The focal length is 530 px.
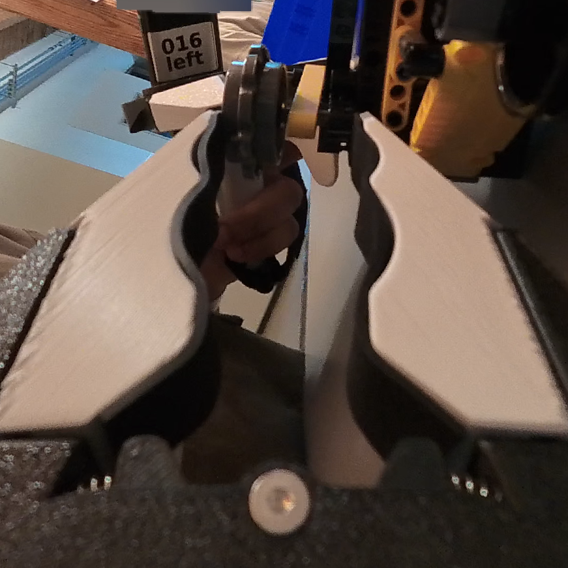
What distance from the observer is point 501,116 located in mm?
123

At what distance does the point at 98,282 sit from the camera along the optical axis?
8.4 cm

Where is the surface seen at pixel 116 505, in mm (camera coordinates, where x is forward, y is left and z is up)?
(58, 16, -20)

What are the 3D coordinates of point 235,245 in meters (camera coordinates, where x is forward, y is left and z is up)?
(0.307, 0.029, 0.026)

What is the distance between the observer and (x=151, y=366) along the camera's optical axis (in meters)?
0.073

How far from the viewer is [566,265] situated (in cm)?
14.1

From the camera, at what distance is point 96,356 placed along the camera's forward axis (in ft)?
0.245

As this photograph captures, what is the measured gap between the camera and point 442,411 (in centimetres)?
7.0

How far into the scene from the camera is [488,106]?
0.393 ft

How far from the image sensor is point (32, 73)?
467.1cm

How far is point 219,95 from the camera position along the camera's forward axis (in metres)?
0.180
